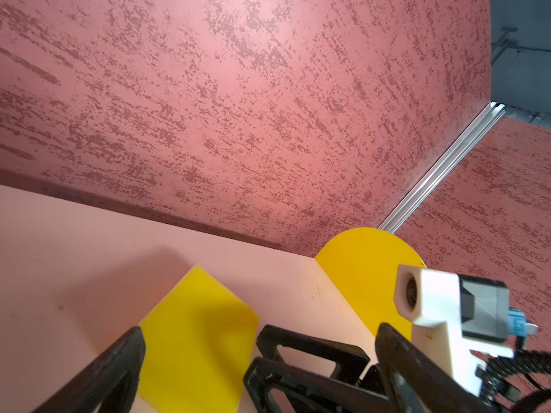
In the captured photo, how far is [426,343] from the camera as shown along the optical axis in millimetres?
145

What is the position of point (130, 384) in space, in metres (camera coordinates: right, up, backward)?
(-0.054, -0.062, -0.083)

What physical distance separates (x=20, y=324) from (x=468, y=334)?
238 millimetres

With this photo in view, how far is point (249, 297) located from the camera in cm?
25.2

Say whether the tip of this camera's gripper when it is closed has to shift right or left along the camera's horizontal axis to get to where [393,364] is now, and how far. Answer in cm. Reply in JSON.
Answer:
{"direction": "right", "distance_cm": 4.9}

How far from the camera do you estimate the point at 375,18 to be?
1.120 ft

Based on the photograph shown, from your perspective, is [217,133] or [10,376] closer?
[10,376]

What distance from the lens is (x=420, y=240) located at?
2.350 feet

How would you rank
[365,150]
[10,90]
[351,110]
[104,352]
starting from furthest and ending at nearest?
[365,150], [351,110], [10,90], [104,352]

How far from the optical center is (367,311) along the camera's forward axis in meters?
0.40

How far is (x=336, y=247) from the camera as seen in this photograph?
0.46m

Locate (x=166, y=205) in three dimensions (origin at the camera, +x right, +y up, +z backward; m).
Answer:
(-0.169, 0.001, -0.350)

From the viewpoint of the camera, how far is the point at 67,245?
16.0 cm

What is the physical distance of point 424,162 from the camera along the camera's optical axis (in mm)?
675

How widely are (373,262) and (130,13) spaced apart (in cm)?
45.1

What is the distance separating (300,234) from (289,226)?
52 mm

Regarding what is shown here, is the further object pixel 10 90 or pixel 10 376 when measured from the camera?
pixel 10 90

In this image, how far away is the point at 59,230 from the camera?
0.17m

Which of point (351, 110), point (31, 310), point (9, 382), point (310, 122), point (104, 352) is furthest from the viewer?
point (351, 110)

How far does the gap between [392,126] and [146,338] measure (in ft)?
1.78

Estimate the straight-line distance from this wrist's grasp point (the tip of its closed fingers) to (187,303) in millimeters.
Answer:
89

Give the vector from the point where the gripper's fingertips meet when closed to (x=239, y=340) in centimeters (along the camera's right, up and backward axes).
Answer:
(-1.9, -4.0, -7.2)

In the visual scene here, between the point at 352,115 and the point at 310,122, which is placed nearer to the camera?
the point at 310,122

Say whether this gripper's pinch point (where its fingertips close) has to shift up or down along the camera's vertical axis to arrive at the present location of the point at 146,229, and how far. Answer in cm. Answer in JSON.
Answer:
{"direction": "up", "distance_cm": 2.8}

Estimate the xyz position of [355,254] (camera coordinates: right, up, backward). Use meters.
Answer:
(0.143, -0.082, -0.434)

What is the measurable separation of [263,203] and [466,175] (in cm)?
60.9

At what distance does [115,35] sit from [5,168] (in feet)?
0.60
